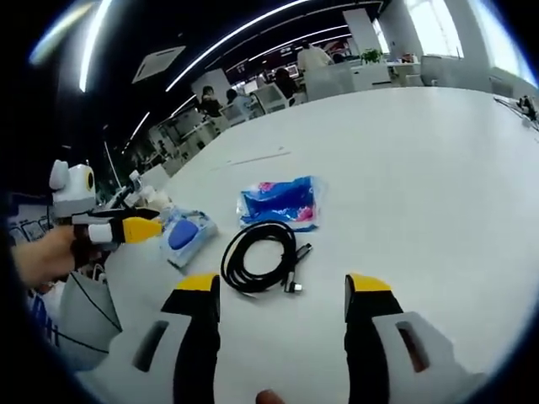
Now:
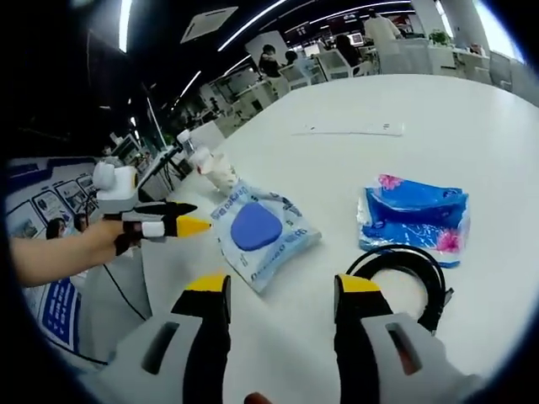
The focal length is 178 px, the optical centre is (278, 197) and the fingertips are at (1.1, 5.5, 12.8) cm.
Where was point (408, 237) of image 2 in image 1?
[274, 218]
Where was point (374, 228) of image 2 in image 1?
[252, 217]
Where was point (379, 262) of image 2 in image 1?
[250, 236]
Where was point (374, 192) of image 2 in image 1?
[250, 193]
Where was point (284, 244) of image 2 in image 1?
[196, 239]
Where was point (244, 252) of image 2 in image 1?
[176, 250]
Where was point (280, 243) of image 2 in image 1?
[194, 239]
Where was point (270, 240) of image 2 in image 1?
[190, 239]
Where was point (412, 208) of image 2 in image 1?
[271, 196]
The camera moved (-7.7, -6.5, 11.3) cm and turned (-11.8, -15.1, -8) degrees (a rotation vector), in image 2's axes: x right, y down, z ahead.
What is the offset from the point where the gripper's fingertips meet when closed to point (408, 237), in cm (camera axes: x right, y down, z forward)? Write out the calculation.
Same point in image 1: (274, 218)
Lens distortion: too large to triangulate
Estimated depth ≈ 15.3 cm
Right of the camera ≈ 14.3 cm
Down from the camera ≈ 4.4 cm
Offset = (right, down, depth) − fingertips = (14.3, 4.4, 15.3) − (1.1, 5.5, 12.8) = (13.2, -1.1, 2.5) cm
If I closed now, would that point be between the fingertips? no
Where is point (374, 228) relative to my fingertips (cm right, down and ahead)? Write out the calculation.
Same point in image 1: (252, 217)
Lens distortion: too large to triangulate
Estimated depth ≈ 18.0 cm
Right of the camera ≈ 10.9 cm
Down from the camera ≈ 3.5 cm
Offset = (right, down, depth) − fingertips = (10.9, 3.5, 18.0) − (1.1, 5.5, 12.8) = (9.8, -2.0, 5.2) cm
If I closed now, would that point be between the fingertips? no
